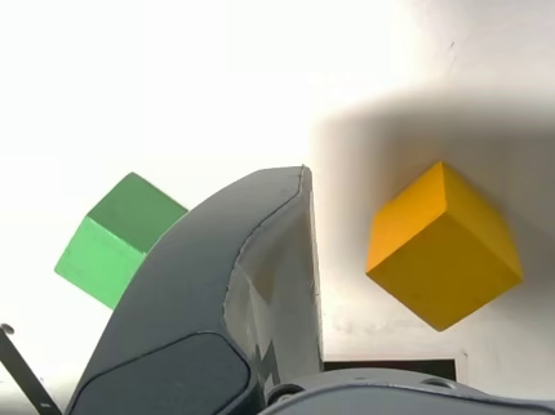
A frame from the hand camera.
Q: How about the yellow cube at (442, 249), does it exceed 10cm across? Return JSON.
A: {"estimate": false}
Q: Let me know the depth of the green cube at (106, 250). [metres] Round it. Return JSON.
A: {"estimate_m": 0.21}
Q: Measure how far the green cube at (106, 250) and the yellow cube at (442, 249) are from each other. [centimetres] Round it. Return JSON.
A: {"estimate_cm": 13}
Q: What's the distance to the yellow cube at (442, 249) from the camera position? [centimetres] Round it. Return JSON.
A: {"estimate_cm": 18}
